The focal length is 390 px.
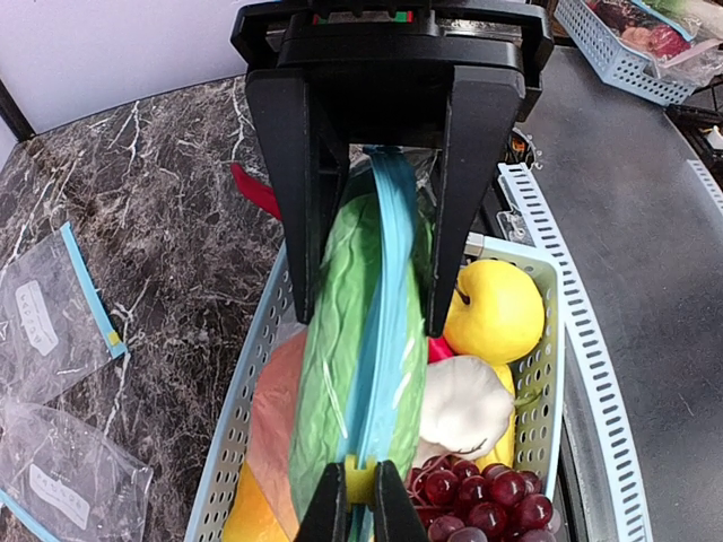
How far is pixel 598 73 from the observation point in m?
0.51

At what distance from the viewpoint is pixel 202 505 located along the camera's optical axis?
19.1cm

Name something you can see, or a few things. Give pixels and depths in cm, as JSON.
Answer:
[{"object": "light blue zipper", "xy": [384, 283], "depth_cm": 10.6}, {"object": "yellow slider", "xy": [358, 480], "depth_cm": 8.7}]

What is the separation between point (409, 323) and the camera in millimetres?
107

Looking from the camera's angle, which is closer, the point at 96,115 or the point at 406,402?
the point at 406,402

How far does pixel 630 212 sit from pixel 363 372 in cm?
45.5

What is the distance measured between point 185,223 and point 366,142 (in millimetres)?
309

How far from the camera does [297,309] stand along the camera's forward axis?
4.72 inches

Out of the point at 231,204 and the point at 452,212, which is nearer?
the point at 452,212

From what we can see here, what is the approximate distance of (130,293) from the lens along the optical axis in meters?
0.36

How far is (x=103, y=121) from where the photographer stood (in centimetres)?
51.3

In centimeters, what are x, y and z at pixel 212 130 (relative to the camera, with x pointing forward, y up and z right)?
(47.4, 19.1, -18.6)

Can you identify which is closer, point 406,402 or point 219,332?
point 406,402

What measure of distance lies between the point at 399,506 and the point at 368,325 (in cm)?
5.0

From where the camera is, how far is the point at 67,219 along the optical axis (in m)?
0.41

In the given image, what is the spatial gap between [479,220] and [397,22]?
1.033 ft

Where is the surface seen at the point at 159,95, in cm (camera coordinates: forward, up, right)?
(53.4, 28.9, -31.3)

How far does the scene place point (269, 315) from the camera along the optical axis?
26.4 centimetres
